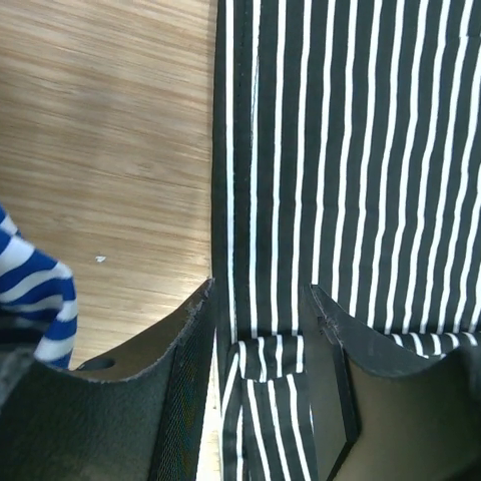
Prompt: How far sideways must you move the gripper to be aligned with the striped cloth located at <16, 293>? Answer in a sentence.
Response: Compared with the fingertips, the striped cloth located at <16, 293> sits off to the side by 5.3 cm to the left.

